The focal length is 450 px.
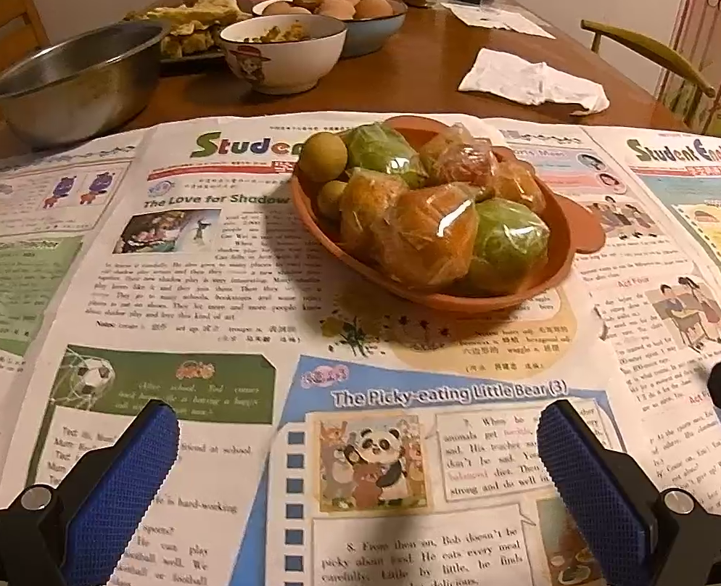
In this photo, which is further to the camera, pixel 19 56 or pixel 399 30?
pixel 19 56

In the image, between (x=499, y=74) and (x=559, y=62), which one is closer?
(x=499, y=74)

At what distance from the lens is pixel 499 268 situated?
188 millimetres

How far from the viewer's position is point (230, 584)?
0.119 metres

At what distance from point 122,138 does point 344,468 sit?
0.993 feet

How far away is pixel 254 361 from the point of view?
0.593ft

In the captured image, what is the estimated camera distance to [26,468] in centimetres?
13.5

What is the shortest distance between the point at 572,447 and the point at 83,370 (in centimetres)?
19.0

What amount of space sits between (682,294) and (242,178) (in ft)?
0.914

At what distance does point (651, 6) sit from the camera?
3.595ft

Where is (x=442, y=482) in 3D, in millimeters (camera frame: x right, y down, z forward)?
(29, 68, 148)

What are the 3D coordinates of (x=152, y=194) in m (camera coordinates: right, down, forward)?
(-0.131, -0.062, 0.256)

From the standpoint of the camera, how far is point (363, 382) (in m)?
0.176

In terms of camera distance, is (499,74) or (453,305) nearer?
(453,305)

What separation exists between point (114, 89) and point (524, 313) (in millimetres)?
330

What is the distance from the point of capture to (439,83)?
1.328 ft

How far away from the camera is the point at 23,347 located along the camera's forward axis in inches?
6.84

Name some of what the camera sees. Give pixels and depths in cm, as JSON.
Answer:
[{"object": "steel bowl", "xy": [80, 80], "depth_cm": 25.7}, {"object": "orange plastic dish", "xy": [562, 228], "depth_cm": 21.4}, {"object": "crumpled napkin", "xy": [538, 76], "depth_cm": 43.1}, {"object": "white bowl", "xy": [283, 51], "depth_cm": 31.5}]
